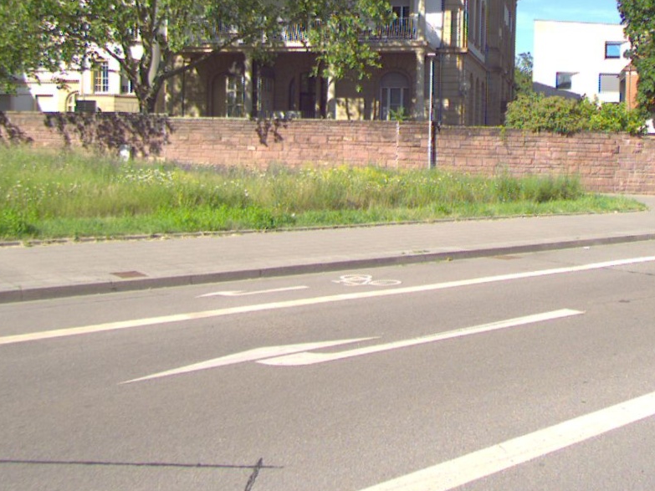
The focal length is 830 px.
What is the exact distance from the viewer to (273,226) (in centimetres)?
1439

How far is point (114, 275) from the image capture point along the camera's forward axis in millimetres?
9636

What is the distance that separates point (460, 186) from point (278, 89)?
25.8m

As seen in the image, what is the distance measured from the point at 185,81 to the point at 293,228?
33118 millimetres

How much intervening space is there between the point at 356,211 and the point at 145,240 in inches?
219

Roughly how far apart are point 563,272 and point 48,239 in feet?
23.5

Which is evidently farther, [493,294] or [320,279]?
[320,279]

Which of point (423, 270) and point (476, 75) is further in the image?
point (476, 75)

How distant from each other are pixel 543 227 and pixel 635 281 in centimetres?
582

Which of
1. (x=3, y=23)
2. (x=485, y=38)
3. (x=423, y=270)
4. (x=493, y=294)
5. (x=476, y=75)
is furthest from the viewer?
(x=485, y=38)

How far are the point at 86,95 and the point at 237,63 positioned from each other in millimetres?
30847

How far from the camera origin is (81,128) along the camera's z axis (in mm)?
33412

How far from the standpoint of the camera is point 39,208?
1364 cm

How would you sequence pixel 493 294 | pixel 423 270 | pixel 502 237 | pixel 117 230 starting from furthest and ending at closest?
pixel 502 237 > pixel 117 230 > pixel 423 270 > pixel 493 294

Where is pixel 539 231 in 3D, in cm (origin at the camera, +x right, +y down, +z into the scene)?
(400, -26, 1553)

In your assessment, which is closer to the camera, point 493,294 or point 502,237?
point 493,294

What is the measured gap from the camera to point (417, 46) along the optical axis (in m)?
38.9

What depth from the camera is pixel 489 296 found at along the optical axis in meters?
9.29

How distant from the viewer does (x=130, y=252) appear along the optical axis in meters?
11.3

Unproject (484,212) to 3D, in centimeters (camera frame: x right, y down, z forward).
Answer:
(341, -71, 1791)

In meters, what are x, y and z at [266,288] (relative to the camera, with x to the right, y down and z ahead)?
(-0.69, 0.47, 9.65)

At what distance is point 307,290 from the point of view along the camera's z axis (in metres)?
9.59

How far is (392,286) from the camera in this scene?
994cm
